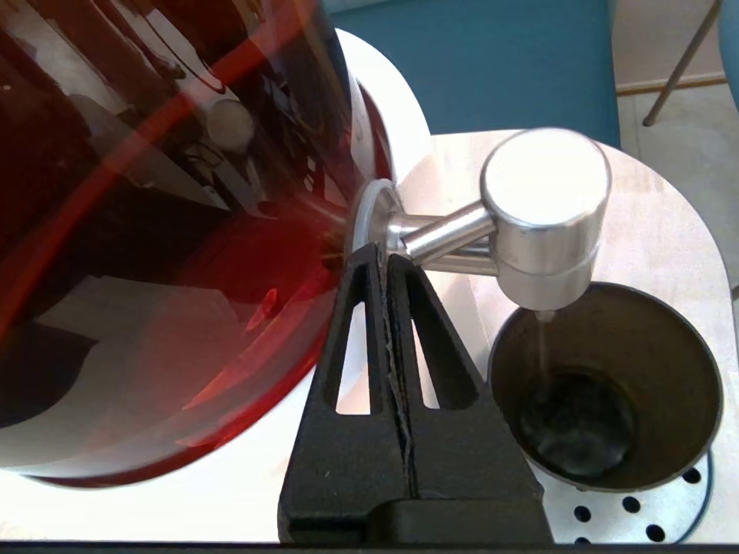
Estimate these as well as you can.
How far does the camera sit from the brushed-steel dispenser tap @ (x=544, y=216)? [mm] 103
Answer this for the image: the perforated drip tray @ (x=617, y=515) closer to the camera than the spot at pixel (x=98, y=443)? No.
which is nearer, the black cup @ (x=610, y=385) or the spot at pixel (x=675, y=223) black cup @ (x=610, y=385)
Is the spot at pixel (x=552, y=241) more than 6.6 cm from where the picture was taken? Yes.
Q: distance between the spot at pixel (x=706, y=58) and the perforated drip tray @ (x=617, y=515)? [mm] 1335
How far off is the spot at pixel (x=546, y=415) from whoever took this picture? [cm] 28.4
